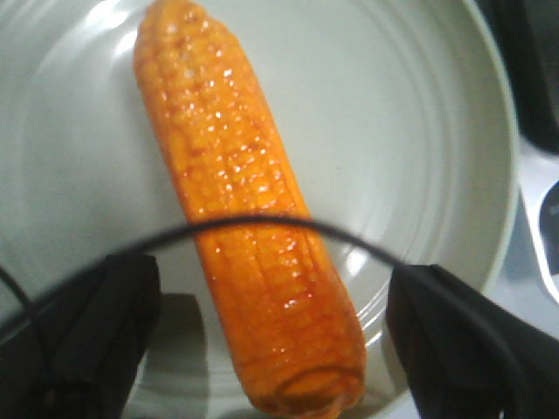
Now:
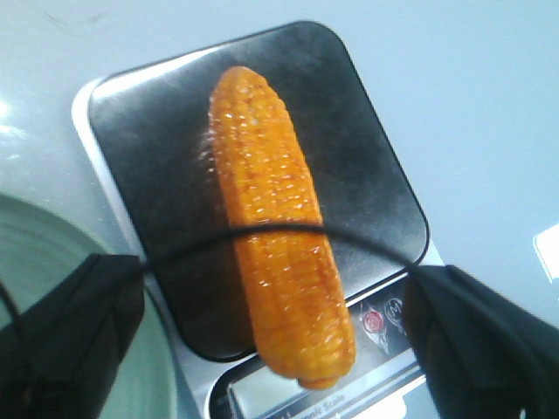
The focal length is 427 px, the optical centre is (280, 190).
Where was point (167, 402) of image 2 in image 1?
[502, 192]
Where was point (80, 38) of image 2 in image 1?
out of view
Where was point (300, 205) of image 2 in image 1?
moved
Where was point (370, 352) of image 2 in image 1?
out of view
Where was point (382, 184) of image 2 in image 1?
out of view
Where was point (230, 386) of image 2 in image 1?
out of view
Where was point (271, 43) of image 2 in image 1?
out of view
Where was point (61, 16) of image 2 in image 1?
out of view
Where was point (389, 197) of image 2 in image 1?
out of view
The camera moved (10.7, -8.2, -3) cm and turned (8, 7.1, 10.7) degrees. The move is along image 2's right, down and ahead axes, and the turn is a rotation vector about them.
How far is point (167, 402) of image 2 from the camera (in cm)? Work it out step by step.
Match in image 1: (502, 192)
Lens distortion: small
Corrected for the turn = (502, 192) rotated by (-8, -7.1, -10.7) degrees = (442, 215)
Shift in x = 442 - 167 = 275 px
Pixels from centre = 442 - 280 = 162 px
Depth = (focal length * move right - pixels from centre * move ahead) / shift = (427 * 10.7 - 162 * (-3)) / 275 = (4568.9 - (-486)) / 275 = 5054.9 / 275 = 18.4 cm
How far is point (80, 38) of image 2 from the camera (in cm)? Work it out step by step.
Match in image 1: out of view, so can't triangulate
Depth ≈ 23.7 cm
